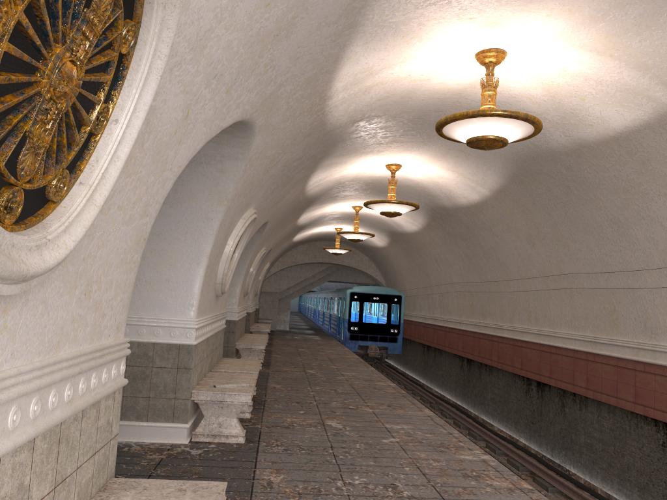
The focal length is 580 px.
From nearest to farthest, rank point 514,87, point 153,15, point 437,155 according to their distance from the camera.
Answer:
1. point 153,15
2. point 514,87
3. point 437,155

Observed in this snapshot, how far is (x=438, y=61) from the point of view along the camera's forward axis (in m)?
5.79

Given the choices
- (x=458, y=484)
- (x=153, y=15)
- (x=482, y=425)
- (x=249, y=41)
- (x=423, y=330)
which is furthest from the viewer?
(x=423, y=330)

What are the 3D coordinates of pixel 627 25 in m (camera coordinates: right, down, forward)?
(2.42, -1.85, 4.75)

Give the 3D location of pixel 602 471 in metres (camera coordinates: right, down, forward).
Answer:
(3.92, 3.23, 8.41)

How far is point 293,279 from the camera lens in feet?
83.2

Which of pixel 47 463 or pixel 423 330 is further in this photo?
pixel 423 330

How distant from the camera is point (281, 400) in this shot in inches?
332

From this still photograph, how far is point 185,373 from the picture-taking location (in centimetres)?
579

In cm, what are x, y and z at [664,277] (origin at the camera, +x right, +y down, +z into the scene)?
(401, 33, 699)

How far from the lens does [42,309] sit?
1985 mm

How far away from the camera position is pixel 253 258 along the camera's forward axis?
40.1 feet

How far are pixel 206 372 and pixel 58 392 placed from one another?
5.01 metres

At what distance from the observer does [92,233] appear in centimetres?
232

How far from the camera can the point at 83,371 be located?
2431 mm

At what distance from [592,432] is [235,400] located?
5.83 meters

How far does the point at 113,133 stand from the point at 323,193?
1017 centimetres

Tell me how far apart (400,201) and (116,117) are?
8092 mm

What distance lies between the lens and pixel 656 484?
7228 mm

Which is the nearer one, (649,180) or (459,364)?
(649,180)

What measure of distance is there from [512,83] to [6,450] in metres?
5.93

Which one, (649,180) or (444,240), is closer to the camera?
(649,180)

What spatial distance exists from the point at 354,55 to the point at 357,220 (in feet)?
33.8
